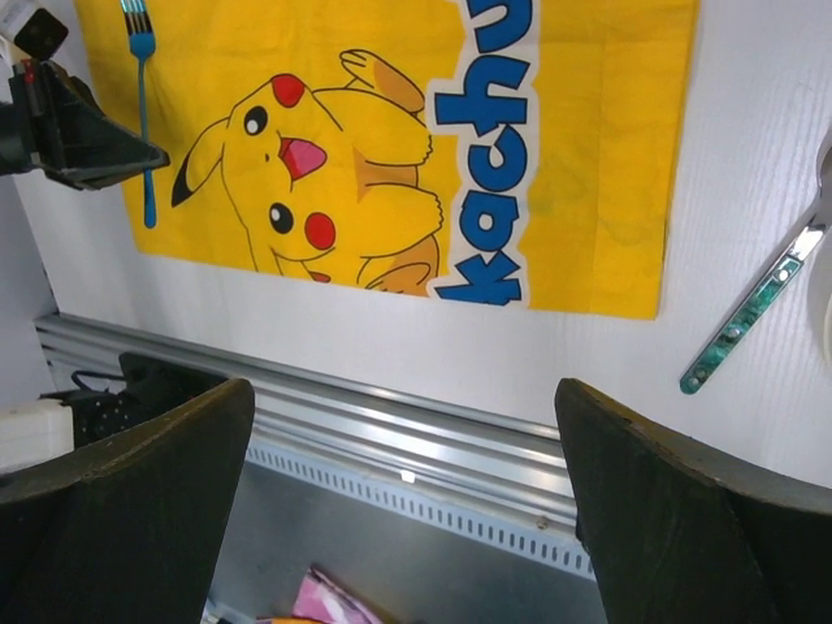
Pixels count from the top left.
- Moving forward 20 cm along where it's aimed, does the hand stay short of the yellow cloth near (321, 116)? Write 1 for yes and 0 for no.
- 1
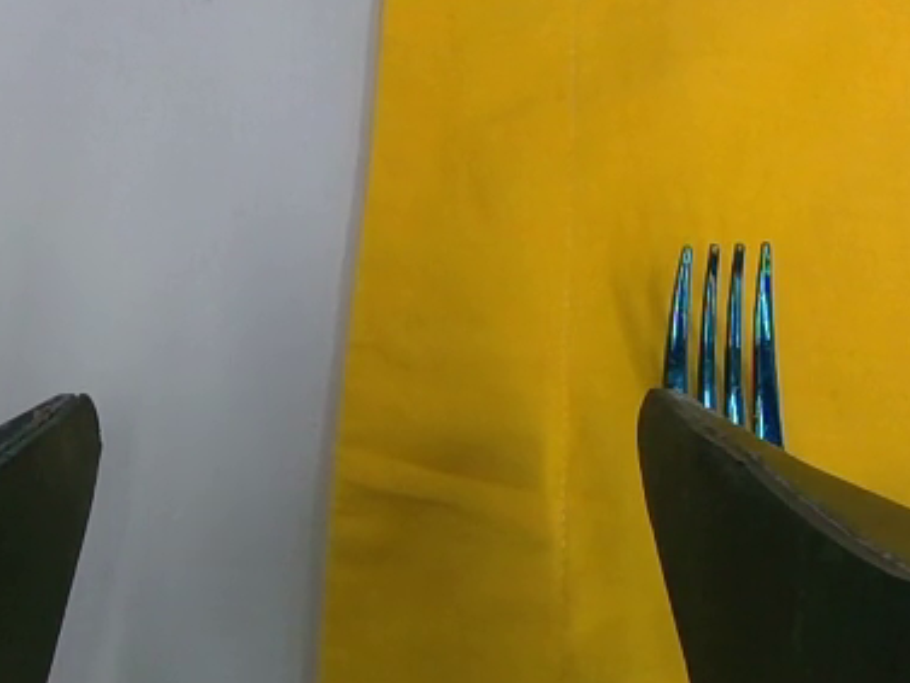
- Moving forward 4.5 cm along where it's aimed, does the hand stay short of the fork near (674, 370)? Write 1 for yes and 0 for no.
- 0
